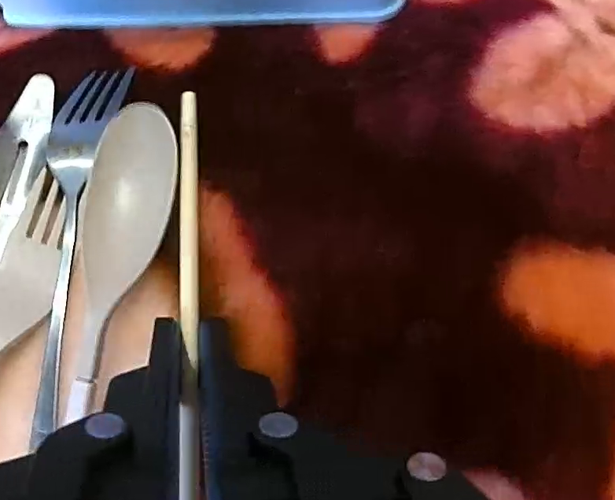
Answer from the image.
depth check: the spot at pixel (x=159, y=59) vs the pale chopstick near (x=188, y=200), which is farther The spot at pixel (x=159, y=59) sits farther back.
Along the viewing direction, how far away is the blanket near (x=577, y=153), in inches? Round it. Depth: 5 in.
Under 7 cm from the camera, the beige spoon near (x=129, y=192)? no
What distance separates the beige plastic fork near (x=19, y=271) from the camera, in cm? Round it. Maybe 13 cm.
